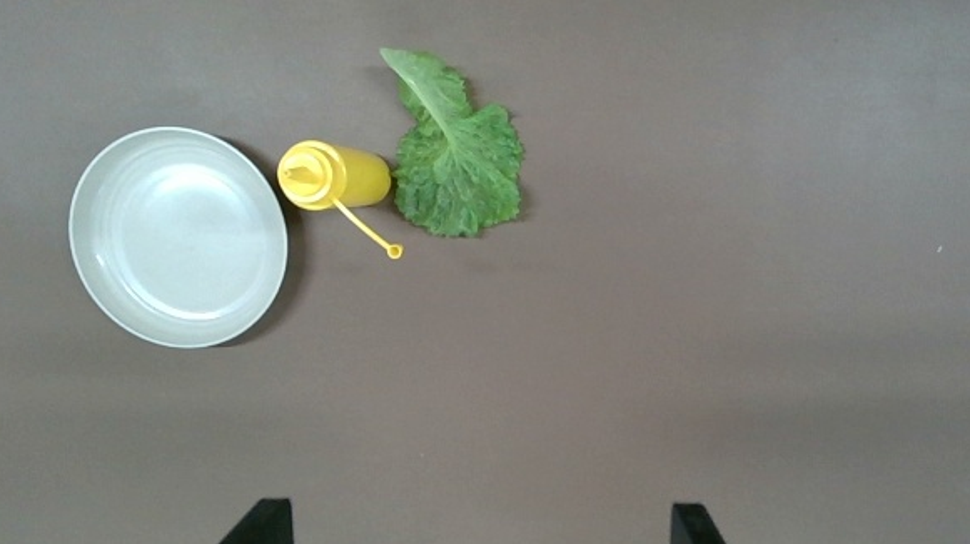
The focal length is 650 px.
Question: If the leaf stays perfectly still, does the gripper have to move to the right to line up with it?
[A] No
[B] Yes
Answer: [A] No

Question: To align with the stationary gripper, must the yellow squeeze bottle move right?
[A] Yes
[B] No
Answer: [A] Yes

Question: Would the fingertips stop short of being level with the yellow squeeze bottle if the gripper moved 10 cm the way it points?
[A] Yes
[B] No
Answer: [A] Yes

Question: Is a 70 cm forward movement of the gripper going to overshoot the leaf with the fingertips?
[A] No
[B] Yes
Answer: [B] Yes

